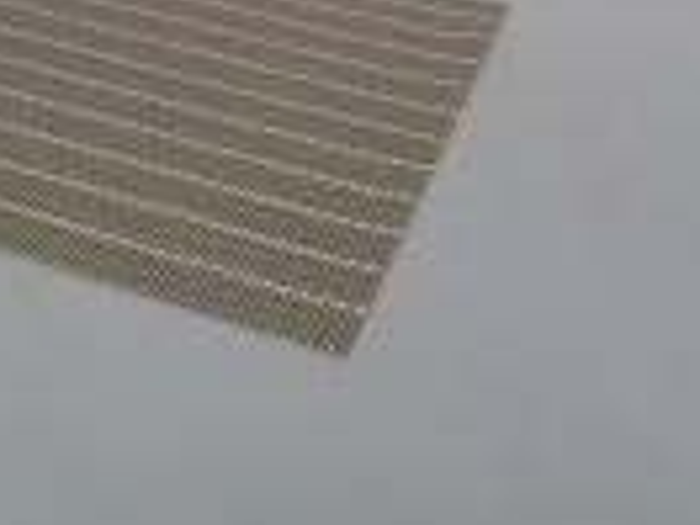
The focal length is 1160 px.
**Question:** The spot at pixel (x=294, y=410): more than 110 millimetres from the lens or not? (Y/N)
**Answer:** Y

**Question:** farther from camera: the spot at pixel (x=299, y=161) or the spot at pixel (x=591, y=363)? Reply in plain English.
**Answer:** The spot at pixel (x=299, y=161).

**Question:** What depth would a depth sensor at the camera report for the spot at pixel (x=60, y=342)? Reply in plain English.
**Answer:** I'd estimate 210 millimetres.

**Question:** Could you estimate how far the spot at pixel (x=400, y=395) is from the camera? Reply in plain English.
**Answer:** It's about 210 millimetres away.

